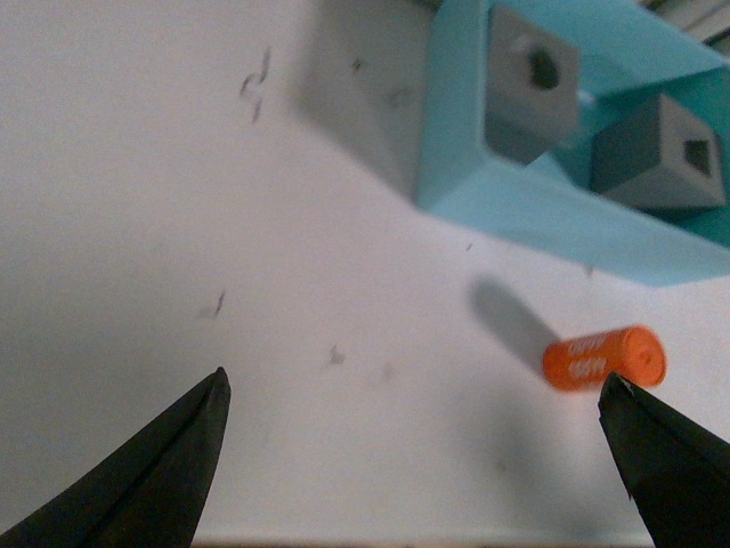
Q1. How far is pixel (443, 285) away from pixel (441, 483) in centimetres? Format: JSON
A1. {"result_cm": 15.2}

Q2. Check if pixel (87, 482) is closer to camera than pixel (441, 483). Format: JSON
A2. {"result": true}

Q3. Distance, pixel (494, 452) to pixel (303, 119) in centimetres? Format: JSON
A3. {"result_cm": 30.6}

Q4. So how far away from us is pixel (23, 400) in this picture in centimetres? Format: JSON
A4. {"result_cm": 24.7}

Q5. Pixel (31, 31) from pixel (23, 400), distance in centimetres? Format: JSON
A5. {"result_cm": 24.3}

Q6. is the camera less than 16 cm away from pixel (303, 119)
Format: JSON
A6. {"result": false}

